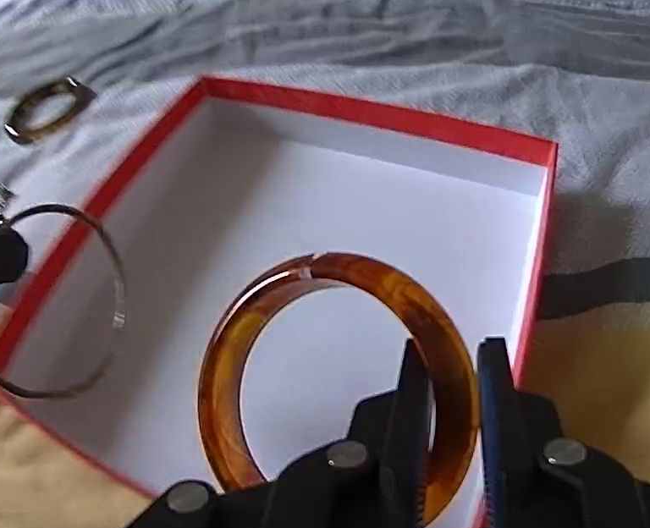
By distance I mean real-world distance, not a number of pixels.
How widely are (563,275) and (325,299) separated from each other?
110 mm

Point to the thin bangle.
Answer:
(118,274)

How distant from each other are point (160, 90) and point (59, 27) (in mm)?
243

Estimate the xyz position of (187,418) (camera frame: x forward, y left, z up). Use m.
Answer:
(0.211, 0.061, -0.065)

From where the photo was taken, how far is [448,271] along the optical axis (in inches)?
9.21

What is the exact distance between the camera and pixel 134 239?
270mm

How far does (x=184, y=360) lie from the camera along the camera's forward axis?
22.7cm

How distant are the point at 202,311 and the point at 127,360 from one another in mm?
44

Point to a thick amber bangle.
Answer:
(261, 325)

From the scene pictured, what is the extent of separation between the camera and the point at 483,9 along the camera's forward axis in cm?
41.1

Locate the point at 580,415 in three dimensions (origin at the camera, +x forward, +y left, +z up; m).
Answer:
(0.181, -0.097, -0.062)

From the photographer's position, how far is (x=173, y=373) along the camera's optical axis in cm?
22.4

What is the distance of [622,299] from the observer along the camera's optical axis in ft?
0.674

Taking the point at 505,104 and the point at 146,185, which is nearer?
the point at 146,185

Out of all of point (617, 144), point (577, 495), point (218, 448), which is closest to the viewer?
point (577, 495)

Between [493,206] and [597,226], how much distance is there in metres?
0.055

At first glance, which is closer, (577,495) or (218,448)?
(577,495)

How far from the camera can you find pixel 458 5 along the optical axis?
0.419 meters

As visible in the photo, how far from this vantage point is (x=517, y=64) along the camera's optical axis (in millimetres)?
337
